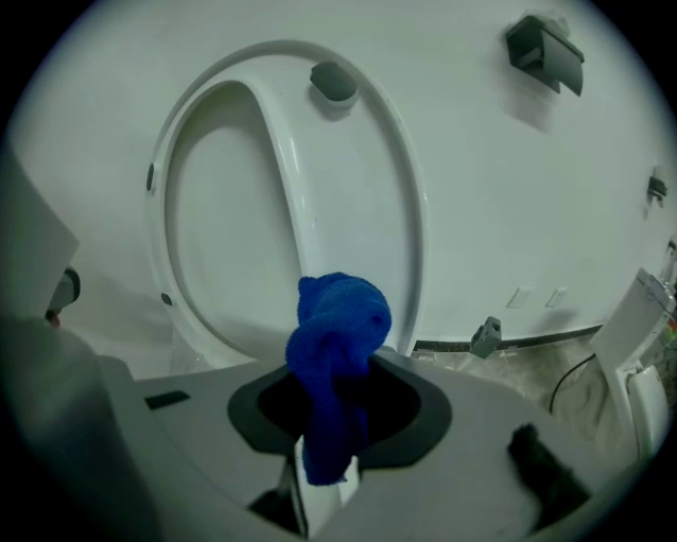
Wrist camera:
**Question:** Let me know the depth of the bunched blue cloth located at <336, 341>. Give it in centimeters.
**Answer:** It's 7.6 centimeters away.

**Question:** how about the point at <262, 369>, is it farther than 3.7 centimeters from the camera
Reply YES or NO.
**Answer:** YES.

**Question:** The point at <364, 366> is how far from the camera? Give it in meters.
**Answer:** Roughly 0.080 meters from the viewpoint.

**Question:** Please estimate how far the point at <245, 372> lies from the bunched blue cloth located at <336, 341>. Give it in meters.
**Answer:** Roughly 0.045 meters in a straight line.

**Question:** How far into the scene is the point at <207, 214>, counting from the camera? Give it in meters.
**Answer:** Roughly 0.151 meters.

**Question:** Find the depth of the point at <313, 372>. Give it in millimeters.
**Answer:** 69 millimeters.

